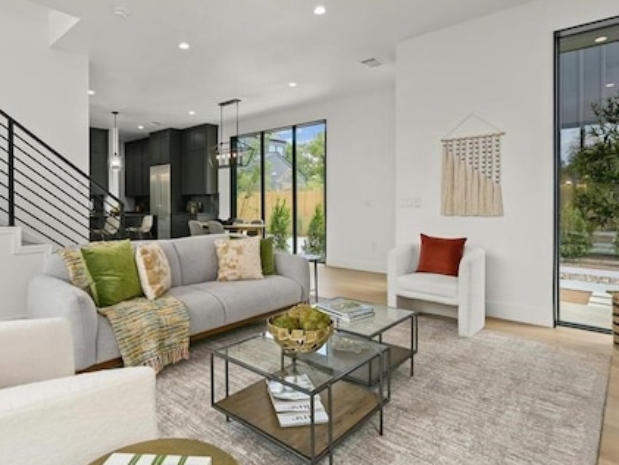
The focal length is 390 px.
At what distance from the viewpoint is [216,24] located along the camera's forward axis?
3.98 meters

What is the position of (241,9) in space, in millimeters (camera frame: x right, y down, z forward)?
(-675, -2194, 3686)

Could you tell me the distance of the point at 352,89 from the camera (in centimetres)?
650

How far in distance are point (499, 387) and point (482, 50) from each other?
331cm

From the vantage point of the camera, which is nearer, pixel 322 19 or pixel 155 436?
pixel 155 436

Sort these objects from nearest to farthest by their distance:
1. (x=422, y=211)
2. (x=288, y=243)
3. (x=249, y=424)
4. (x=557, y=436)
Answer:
(x=249, y=424)
(x=557, y=436)
(x=422, y=211)
(x=288, y=243)

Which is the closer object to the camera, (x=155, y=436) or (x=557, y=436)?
(x=155, y=436)

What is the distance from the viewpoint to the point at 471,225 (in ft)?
14.6

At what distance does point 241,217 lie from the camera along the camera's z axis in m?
8.89

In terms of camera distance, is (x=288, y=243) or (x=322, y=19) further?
(x=288, y=243)

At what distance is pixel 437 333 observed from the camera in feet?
12.4

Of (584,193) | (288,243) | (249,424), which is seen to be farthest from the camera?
(288,243)

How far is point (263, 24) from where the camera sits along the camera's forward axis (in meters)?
4.04

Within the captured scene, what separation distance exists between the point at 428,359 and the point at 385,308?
1.67 feet

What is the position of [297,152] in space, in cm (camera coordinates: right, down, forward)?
(-27, -163, 785)

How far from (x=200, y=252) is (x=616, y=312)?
139 inches

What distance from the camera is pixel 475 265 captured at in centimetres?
384

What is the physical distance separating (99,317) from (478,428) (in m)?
2.36

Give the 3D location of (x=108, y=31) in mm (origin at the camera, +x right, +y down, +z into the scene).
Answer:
(-2241, -2228, 4014)

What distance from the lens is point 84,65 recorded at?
4.68 meters

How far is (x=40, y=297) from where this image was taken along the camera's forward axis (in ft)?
8.50

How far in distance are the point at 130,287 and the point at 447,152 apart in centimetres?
358

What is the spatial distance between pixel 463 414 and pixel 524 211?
8.13 feet
